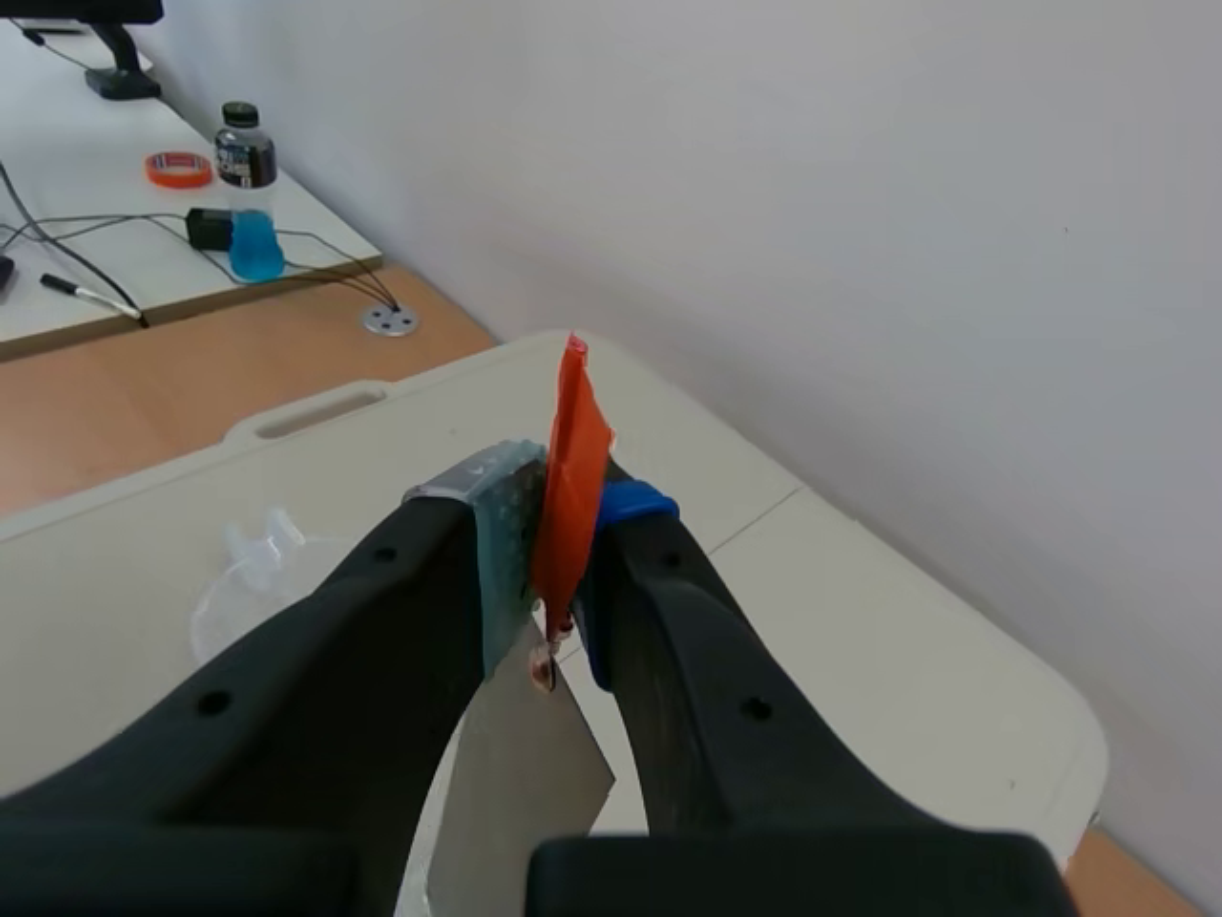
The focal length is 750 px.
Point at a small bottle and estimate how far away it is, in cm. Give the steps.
Position in the image: (243, 148)
Edge pixels: (241, 101), (255, 280)
Span in pixels = √((255 − 241)² + (280 − 101)²) = 180 px
Actual span ≈ 23.0 cm
Distance = focal length × actual span / span in pixels = 750 × 23.0 / 180 = 95.8 cm
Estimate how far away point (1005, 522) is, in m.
0.661
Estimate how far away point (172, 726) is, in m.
0.060
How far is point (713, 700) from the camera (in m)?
0.067
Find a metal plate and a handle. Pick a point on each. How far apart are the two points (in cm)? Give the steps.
Metal plate: at (388, 323), depth ≈ 103.4 cm
Handle: at (291, 419), depth ≈ 55.9 cm
Difference in the image plane ≈ 17.2 cm
Depth difference = 103.4 − 55.9 = 47.5 cm
Distance = √(difference in the image plane² + depth difference²) = √(17.2² + 47.5²) = 50.5 cm
